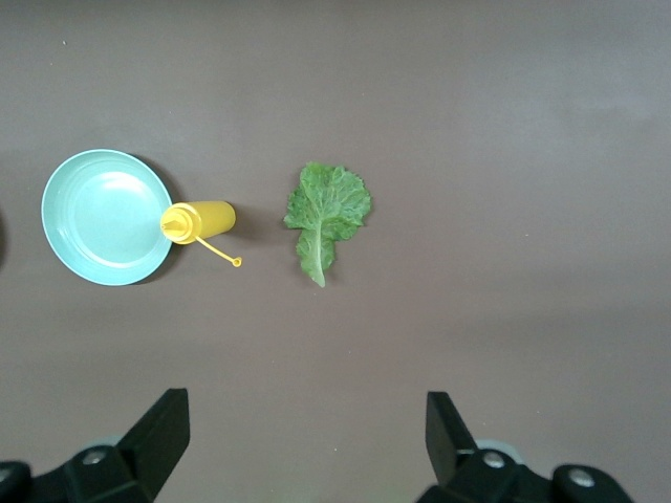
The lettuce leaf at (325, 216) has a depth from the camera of 57.1 cm.
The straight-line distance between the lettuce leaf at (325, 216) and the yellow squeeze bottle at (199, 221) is 17.5 cm.
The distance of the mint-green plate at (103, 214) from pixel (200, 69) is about 26.0 cm.
